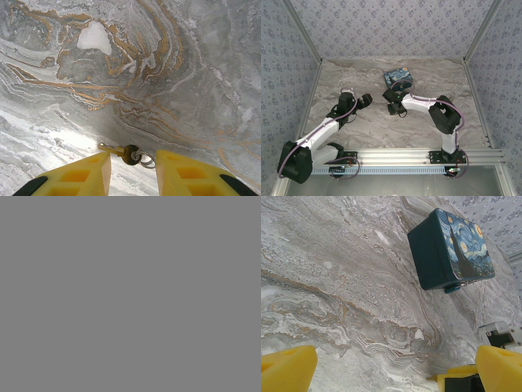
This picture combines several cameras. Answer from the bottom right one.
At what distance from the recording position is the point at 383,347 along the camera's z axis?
8.92 inches

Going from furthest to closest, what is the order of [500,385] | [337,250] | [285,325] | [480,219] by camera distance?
1. [480,219]
2. [337,250]
3. [285,325]
4. [500,385]

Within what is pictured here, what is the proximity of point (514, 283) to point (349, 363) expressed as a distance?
0.75m

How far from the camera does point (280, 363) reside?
68 millimetres

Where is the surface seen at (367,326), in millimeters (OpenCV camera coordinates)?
(-36, 45, 219)

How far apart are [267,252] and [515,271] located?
3.066ft

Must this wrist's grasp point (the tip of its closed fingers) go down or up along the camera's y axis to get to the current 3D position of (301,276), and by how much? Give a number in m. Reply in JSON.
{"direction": "up", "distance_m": 0.055}

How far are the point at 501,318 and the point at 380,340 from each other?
1.476ft

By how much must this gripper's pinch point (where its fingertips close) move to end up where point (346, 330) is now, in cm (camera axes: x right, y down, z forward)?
(-6.0, 1.1, 10.8)

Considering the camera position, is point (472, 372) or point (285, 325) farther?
point (472, 372)

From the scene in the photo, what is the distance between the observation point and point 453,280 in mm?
253

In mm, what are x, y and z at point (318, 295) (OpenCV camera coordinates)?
(-90, 2, 192)

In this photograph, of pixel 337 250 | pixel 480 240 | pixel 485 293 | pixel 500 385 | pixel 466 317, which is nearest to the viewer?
pixel 500 385

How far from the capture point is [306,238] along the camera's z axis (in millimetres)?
201

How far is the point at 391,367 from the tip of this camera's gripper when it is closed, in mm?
148

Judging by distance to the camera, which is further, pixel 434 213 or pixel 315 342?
pixel 434 213

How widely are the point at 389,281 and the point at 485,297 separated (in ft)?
1.12

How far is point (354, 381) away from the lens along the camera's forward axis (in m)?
0.19

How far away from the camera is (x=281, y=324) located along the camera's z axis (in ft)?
0.53

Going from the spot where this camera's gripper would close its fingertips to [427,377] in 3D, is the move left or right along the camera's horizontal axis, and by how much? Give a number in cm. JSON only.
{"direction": "right", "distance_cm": 5.3}

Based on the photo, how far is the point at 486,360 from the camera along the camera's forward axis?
0.271 ft

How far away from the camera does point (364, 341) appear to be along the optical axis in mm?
211

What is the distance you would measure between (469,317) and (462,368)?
0.17 m

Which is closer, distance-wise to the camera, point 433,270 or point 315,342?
point 315,342

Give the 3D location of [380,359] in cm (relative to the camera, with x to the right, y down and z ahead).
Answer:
(-1.8, 8.9, 21.8)

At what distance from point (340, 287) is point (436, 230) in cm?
18.0

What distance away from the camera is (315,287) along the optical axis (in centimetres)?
19.2
